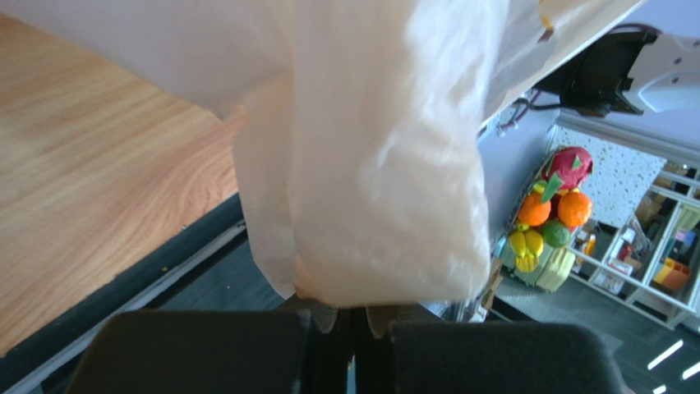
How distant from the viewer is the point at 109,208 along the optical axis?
0.173 m

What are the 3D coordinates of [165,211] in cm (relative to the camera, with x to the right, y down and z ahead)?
(-10.6, 0.6, 19.6)

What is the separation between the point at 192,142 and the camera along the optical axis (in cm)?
19.0

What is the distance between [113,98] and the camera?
15.4 cm

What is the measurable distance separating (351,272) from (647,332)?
4.634m

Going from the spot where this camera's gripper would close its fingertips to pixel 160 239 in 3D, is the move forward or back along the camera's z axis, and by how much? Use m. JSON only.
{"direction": "forward", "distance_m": 0.052}

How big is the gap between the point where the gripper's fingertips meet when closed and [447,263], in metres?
0.068

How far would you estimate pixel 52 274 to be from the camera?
0.548 feet

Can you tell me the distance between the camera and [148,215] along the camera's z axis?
0.620 ft

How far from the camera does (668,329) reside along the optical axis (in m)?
3.427

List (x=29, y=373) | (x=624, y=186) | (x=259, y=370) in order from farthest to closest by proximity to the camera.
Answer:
(x=624, y=186), (x=29, y=373), (x=259, y=370)

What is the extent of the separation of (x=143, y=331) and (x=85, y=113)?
0.517 ft

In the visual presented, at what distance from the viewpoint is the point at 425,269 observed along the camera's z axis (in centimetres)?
8.5

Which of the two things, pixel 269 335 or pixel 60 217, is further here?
pixel 60 217

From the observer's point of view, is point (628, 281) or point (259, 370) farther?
point (628, 281)

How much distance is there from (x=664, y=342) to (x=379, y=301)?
15.188 ft

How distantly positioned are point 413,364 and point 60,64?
0.172 meters

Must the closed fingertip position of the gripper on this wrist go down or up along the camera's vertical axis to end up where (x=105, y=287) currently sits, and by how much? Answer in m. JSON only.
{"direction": "down", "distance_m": 0.030}

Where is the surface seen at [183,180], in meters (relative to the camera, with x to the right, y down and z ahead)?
(-0.095, -0.011, 0.195)

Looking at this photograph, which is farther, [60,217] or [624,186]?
[624,186]

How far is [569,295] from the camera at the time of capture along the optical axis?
12.913 feet

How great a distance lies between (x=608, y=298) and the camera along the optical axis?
148.15 inches

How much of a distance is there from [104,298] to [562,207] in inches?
33.06

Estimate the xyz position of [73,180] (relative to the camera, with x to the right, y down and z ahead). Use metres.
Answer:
(-0.126, -0.009, 0.156)

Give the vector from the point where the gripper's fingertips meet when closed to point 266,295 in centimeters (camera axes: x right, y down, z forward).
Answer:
(-7.2, 6.0, 14.2)

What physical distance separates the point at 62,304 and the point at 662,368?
460.2cm

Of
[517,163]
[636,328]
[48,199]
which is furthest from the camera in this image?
[636,328]
